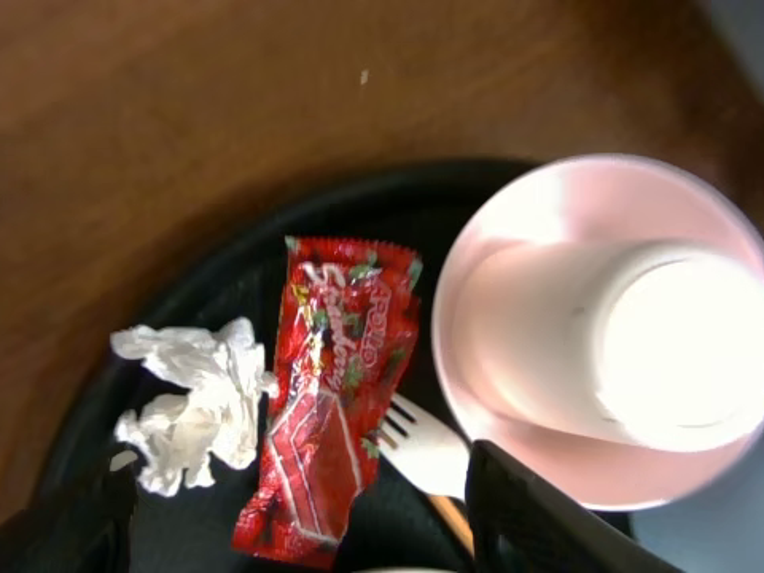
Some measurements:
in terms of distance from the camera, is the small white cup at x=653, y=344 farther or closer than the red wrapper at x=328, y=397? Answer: closer
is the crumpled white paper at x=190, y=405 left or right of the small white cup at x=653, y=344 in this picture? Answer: left
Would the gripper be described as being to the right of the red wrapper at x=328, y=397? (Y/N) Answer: N
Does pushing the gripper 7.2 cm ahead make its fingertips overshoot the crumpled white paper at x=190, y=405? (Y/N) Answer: N
